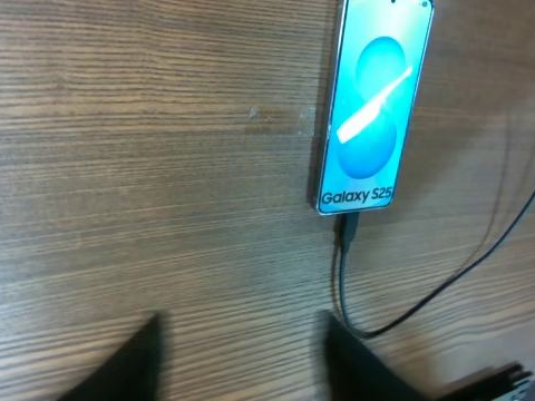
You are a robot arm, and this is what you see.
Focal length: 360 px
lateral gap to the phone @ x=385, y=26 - right 8.7 centimetres
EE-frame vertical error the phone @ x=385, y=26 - up 7.2 centimetres
